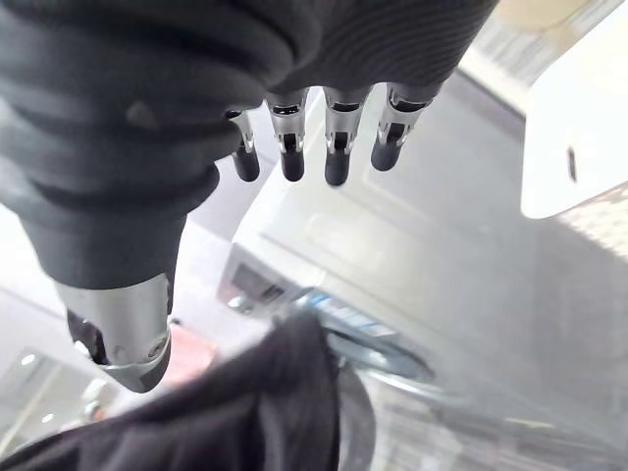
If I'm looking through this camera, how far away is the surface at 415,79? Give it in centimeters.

~8.4 cm

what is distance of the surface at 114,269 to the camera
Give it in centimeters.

~6.2 cm

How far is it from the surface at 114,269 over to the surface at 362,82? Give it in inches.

~3.0 in

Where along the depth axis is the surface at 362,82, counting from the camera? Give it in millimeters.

~82 mm

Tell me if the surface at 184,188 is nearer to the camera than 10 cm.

yep

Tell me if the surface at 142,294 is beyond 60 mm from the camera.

yep

